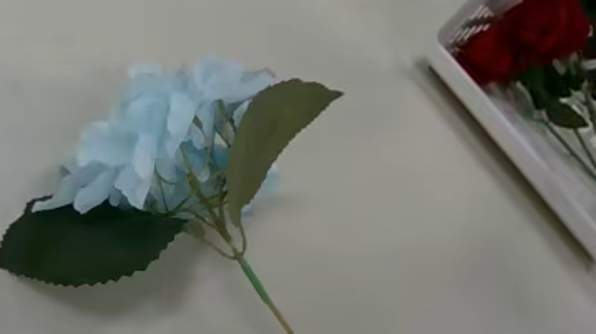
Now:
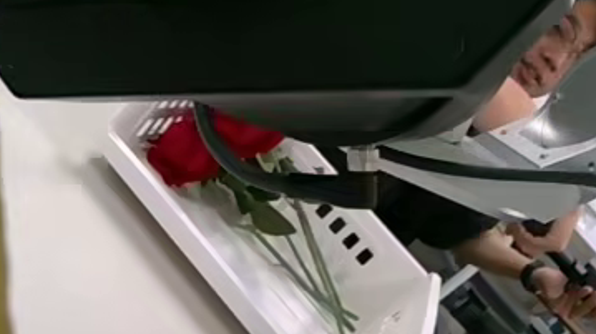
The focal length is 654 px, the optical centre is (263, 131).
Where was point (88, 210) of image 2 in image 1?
[421, 103]
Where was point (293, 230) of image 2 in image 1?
[582, 123]
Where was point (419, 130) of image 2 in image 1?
out of view
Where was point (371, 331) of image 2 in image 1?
out of view
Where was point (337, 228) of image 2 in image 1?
out of view
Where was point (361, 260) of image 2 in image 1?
out of view
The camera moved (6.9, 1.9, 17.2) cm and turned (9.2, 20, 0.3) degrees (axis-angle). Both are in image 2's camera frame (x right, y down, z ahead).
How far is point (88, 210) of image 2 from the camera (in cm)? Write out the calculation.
In image 1: (421, 103)
Lens distortion: small
Corrected for the turn = (421, 103) rotated by (-9.2, -20, -0.3) degrees = (189, 209)
Parallax in x = 189 - 88 = 101 px
Pixels from centre = 189 - 263 = -74 px
Depth = (focal length × move right - pixels from centre × move ahead) / parallax = (654 × 6.9 - (-74) × 17.2) / 101 = (4512.6 - (-1272.8)) / 101 = 5785.4 / 101 = 57.3 cm
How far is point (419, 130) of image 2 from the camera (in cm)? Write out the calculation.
In image 1: out of view, so can't triangulate
Depth by eye ≈ 17.5 cm
